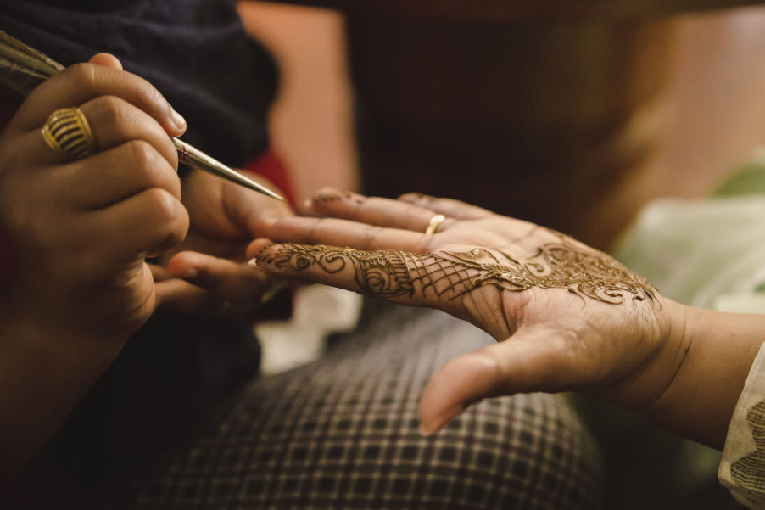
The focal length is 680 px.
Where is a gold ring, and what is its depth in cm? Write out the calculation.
Position in the image: (68, 133)
Endpoints: (49, 114), (89, 154)
Apparent size = sqrt((89 - 49)^2 + (154 - 114)^2) = 57 px
True size: about 2.0 cm
Depth = focal length * true size / apparent size = 680 * 2.0 / 57 = 23.9 cm
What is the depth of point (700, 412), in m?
0.29
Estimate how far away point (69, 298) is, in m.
0.26
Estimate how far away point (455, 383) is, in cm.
23.7
